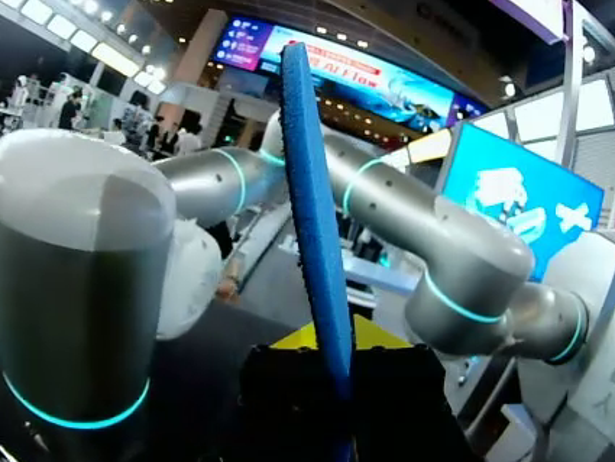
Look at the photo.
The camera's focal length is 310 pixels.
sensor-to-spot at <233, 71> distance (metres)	6.77
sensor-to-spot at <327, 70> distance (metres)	6.27
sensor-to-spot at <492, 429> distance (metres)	1.53
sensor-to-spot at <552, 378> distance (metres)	0.35
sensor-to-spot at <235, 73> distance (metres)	6.79
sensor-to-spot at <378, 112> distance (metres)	6.43
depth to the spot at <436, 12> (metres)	4.45
